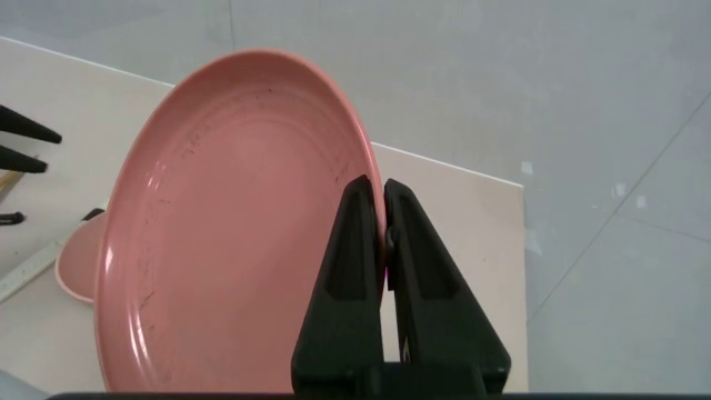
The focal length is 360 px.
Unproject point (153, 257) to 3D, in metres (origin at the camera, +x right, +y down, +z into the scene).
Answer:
(-0.099, 0.028, 0.181)

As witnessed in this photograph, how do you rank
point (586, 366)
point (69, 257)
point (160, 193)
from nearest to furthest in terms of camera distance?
point (160, 193), point (69, 257), point (586, 366)

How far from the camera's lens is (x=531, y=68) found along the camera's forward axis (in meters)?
0.53

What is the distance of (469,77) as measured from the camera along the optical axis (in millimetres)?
573

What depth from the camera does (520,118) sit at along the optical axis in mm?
582

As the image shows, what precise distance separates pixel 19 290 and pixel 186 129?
388 millimetres

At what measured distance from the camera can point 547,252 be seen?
2.350 feet

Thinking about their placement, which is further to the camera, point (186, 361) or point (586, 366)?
point (586, 366)

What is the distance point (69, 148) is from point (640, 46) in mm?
887

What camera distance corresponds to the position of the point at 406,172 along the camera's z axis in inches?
26.07

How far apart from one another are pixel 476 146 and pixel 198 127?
0.56m

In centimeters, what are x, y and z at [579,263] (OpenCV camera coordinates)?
(44.8, 12.4, 70.6)

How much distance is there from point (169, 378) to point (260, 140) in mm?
113

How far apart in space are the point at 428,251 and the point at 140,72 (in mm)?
969

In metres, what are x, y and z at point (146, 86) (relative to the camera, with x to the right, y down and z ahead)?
(-0.478, -0.268, 0.838)

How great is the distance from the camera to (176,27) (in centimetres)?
73.3

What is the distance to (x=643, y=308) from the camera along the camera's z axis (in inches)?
28.31

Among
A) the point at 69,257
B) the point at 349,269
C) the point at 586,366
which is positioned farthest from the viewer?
the point at 586,366

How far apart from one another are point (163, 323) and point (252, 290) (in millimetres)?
53

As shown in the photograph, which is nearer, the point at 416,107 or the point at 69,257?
the point at 69,257

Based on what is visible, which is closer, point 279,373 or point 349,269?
point 349,269

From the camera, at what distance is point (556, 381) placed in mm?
942

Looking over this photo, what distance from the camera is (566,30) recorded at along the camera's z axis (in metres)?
0.49
